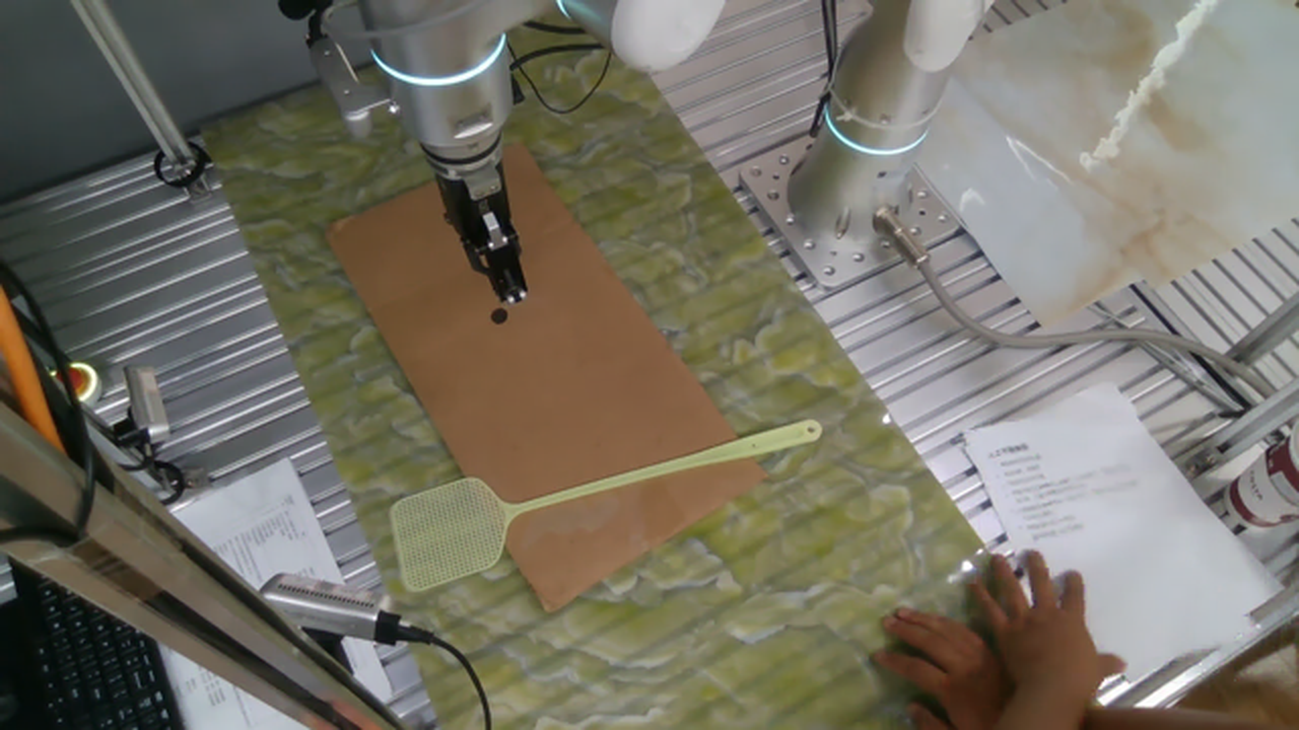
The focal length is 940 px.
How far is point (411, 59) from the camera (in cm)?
66.3
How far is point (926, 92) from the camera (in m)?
1.010
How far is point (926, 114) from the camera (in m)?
1.052
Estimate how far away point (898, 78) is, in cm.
98.7
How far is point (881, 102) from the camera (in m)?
1.021
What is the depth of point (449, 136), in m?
0.735
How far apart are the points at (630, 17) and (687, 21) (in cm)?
4.4
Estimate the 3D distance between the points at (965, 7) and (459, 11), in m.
0.523
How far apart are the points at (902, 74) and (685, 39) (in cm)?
41.5
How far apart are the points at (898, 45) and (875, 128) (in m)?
0.119
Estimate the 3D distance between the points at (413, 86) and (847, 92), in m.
0.535
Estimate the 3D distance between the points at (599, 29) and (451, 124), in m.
0.150
